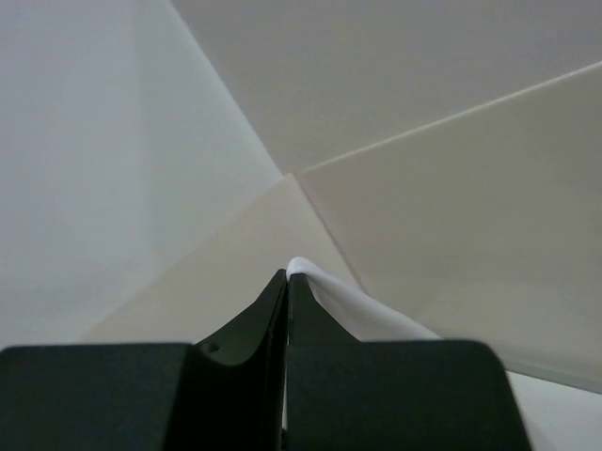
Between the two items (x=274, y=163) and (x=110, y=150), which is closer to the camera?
(x=110, y=150)

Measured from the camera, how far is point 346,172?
2.553ft

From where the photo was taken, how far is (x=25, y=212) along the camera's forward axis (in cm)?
63.2

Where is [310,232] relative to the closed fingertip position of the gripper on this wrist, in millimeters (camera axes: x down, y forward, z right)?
(-9, 836, 27)

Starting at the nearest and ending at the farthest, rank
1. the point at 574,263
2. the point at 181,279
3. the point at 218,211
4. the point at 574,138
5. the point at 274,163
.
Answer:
the point at 574,138 < the point at 574,263 < the point at 181,279 < the point at 218,211 < the point at 274,163

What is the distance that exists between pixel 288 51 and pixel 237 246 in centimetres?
43.3

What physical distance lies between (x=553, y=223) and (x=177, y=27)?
82.9 centimetres

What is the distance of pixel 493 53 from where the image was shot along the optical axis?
17.71 inches

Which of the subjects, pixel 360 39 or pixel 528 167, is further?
pixel 360 39

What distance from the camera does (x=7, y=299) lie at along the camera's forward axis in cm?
61.1

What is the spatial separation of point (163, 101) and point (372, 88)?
1.499 ft

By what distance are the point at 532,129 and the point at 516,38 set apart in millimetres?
115

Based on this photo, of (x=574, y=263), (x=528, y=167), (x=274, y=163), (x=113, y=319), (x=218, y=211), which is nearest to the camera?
(x=528, y=167)

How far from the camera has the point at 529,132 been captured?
1.565ft

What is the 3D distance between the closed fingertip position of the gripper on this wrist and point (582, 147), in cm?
47.1

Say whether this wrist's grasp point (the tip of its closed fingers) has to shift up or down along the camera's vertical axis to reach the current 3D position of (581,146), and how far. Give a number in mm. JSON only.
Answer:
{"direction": "up", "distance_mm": 120}

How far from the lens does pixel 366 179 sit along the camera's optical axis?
75.0 cm

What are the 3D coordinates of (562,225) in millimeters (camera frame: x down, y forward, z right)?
(-5, 522, 371)

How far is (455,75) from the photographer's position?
0.498m

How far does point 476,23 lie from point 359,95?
220 millimetres

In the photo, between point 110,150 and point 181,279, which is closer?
point 110,150

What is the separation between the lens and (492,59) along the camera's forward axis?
0.455 meters

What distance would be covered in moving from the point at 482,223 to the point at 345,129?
11.65 inches

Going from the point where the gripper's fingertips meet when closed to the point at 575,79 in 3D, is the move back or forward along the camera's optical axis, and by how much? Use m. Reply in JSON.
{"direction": "forward", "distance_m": 0.261}

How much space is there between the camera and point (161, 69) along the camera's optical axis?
79.3 centimetres

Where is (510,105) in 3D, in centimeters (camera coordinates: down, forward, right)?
(-15.9, 47.3, 26.8)

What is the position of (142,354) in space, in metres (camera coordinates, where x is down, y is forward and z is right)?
(0.012, 0.034, -0.015)
